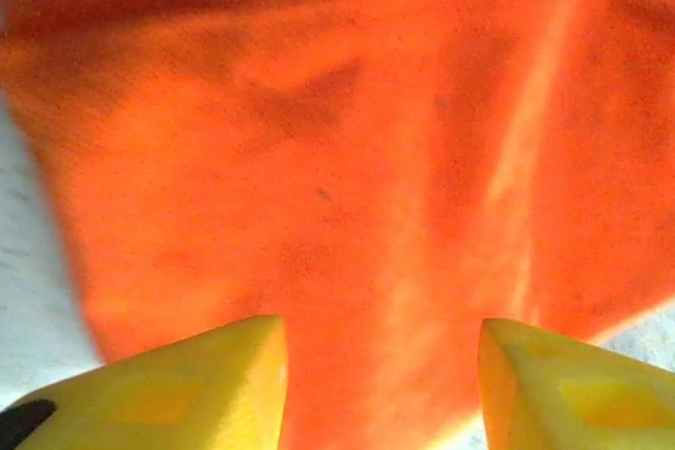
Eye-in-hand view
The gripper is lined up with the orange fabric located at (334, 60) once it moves 0.014 meters to the left and 0.023 meters up.
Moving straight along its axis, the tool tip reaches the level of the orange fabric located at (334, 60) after 0.079 meters.
